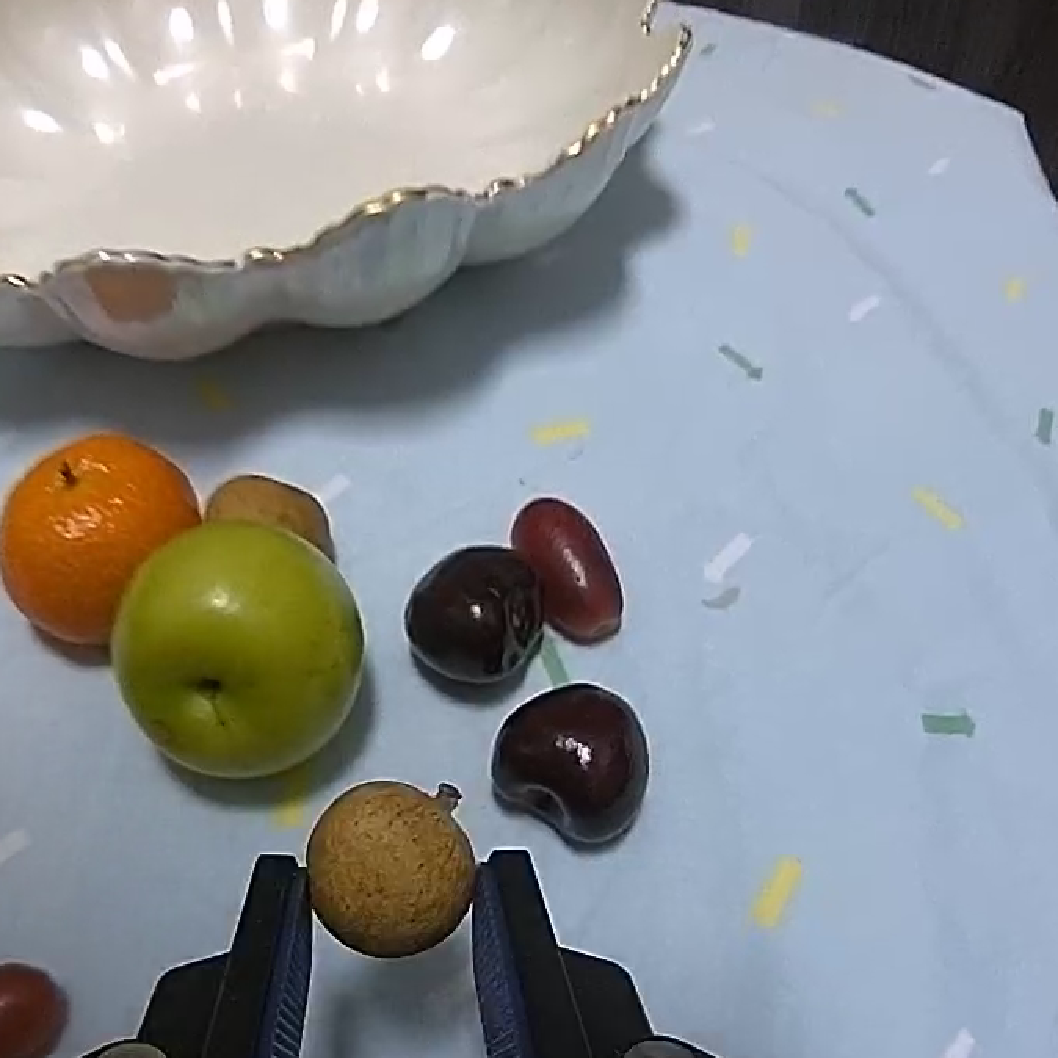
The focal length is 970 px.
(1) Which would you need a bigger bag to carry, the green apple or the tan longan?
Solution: the green apple
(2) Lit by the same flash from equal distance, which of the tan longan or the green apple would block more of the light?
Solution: the green apple
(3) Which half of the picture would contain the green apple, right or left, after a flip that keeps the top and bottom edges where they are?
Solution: right
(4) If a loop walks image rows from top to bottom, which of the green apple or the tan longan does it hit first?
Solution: the green apple
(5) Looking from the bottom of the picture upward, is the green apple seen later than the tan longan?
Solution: yes
